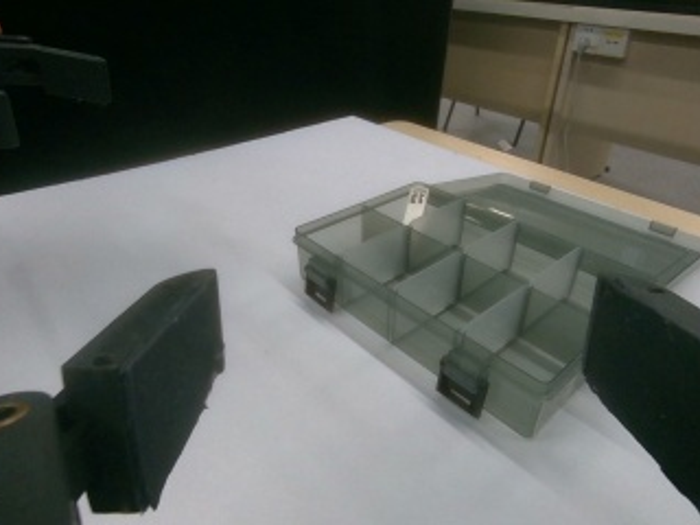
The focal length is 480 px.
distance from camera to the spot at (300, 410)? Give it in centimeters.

~25.1 centimeters.

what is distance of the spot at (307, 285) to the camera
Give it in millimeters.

~322 millimeters.

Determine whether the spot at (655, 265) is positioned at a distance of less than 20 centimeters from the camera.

Nope.

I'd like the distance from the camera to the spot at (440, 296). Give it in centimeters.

~30.6 centimeters.

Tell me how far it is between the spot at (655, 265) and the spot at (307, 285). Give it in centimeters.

~26.2 centimeters.

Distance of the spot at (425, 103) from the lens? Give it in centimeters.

~129.2 centimeters.

